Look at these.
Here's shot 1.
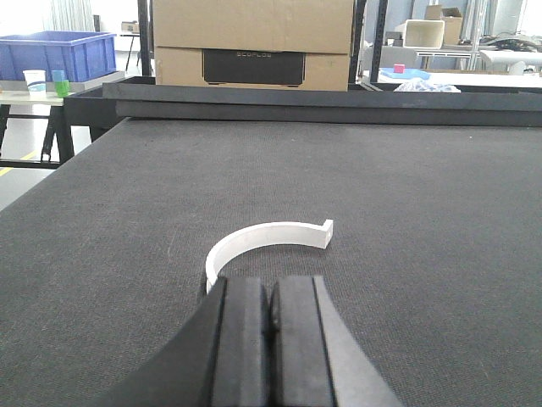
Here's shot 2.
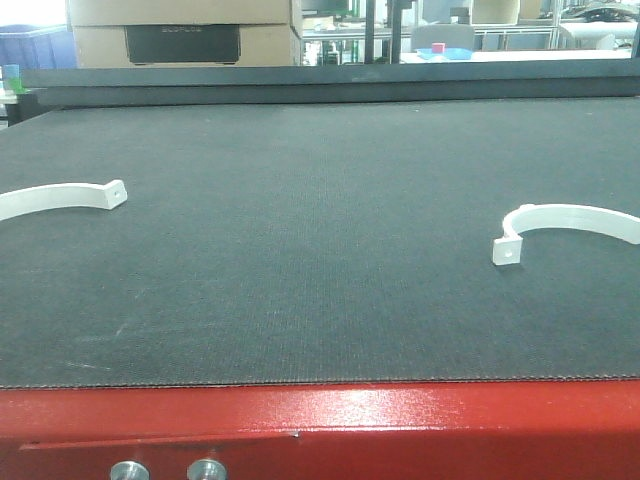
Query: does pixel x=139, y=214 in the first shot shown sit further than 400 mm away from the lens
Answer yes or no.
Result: yes
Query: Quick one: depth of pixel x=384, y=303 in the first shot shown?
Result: It's roughly 366 mm from the lens.
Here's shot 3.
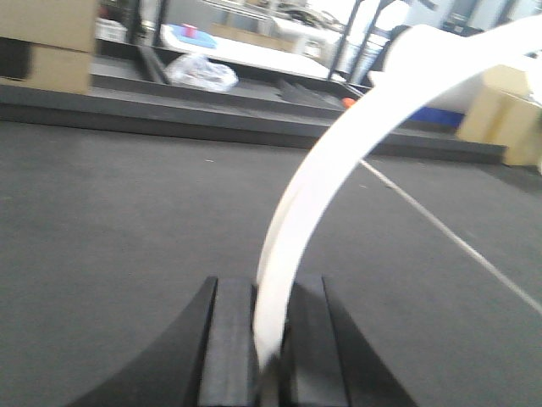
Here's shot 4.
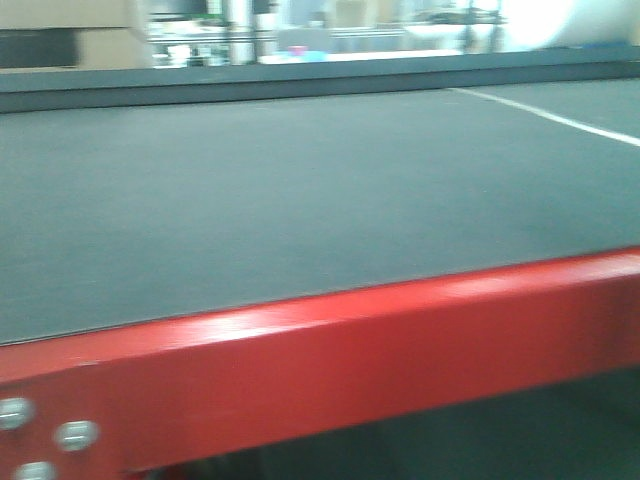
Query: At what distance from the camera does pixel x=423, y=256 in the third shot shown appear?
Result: About 860 mm.
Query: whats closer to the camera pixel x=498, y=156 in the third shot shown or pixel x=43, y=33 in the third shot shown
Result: The closer one is pixel x=43, y=33 in the third shot shown.
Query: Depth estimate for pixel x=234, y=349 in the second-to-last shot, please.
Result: 92 mm from the camera.
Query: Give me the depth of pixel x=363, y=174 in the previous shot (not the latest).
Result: Roughly 1189 mm.
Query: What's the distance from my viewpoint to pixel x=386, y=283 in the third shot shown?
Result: About 741 mm.
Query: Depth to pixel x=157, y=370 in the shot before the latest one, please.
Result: It's about 77 mm away.
